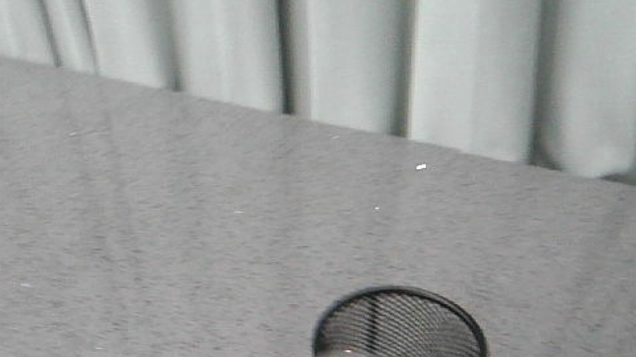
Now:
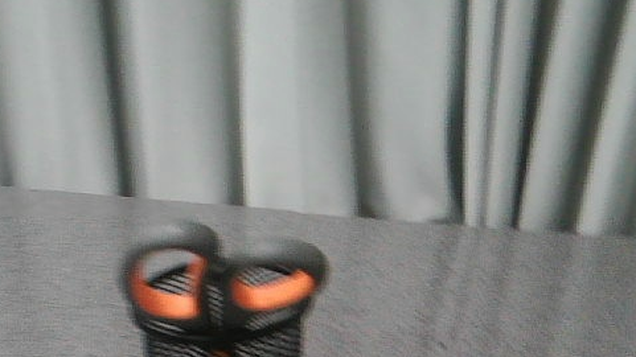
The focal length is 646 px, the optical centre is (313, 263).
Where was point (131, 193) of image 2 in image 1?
[293, 109]
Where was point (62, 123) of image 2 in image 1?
[231, 37]
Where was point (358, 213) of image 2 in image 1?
[530, 158]
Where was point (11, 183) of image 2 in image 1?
[180, 87]
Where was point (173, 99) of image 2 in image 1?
[345, 21]
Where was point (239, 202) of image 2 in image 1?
[401, 131]
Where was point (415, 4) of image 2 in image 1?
out of view
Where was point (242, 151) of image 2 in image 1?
[411, 78]
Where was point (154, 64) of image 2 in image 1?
out of view
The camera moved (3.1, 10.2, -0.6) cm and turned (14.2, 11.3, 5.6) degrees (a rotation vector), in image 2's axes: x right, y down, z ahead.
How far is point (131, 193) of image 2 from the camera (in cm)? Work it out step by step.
Same point in image 1: (293, 109)
Lens distortion: small
Without the rotation = (293, 109) rotated by (-14.2, -11.3, -5.6) degrees = (158, 279)
Parallax in y = 279 − 193 = 86 px
Pixels from centre = 279 − 263 = 16 px
Depth = (focal length × move down − pixels from centre × move ahead) / parallax = (646 × 10.2 − 16 × (-0.6)) / 86 = (6589.2 − (-9.6)) / 86 = 6598.8 / 86 = 76.7 cm
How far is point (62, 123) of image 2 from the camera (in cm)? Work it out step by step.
Same point in image 1: (231, 37)
Lens distortion: small
Without the rotation = (231, 37) rotated by (-14.2, -11.3, -5.6) degrees = (90, 214)
Parallax in y = 214 − 123 = 91 px
Pixels from centre = 214 − 263 = -49 px
Depth = (focal length × move down − pixels from centre × move ahead) / parallax = (646 × 10.2 − (-49) × (-0.6)) / 91 = (6589.2 − 29.4) / 91 = 6559.8 / 91 = 72.1 cm
